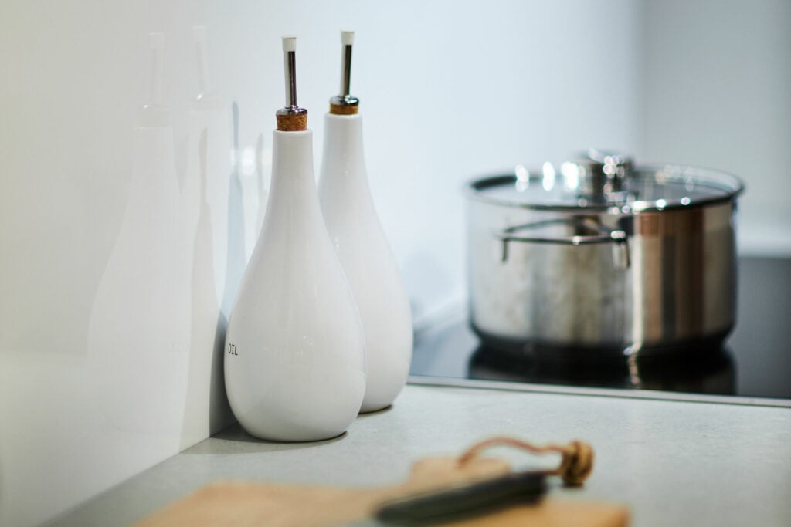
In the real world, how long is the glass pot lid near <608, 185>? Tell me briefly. 0.25 metres, roughly.
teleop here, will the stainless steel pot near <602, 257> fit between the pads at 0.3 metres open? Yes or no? yes
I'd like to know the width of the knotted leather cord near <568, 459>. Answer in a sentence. It's about 0.02 metres across.
